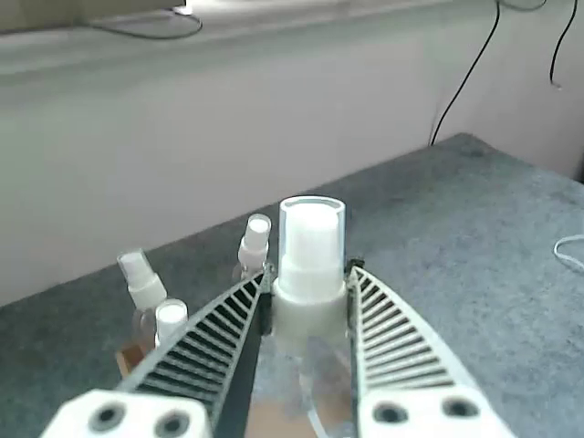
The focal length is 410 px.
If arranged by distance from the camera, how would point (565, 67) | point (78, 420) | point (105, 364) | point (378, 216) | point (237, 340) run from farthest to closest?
point (565, 67)
point (378, 216)
point (105, 364)
point (237, 340)
point (78, 420)

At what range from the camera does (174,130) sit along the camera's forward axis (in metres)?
0.447

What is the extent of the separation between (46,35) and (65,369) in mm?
286

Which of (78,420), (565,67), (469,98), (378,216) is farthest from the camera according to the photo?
(565,67)

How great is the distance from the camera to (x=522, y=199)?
56.6 cm

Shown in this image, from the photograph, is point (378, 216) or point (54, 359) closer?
point (54, 359)

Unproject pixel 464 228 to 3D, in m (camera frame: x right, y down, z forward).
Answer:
(0.218, 0.012, 0.519)

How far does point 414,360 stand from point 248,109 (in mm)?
430

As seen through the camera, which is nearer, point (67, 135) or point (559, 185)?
point (67, 135)

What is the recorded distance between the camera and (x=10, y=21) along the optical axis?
30.2 cm

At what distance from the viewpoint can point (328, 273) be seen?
0.408 ft

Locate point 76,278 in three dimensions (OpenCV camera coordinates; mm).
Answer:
(-245, 68, 471)

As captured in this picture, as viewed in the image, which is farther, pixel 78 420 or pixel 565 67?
pixel 565 67

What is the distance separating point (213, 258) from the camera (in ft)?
1.604

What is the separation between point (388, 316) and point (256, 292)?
40mm

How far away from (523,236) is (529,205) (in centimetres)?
7.4

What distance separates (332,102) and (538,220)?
305 mm

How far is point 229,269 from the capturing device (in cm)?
47.3

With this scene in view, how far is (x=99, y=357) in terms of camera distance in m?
0.385

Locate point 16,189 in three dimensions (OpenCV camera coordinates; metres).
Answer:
(-0.261, -0.028, 0.391)

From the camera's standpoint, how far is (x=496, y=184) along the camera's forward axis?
59.8 centimetres

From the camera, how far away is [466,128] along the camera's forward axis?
28.77 inches

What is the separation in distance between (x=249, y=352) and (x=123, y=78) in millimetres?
363
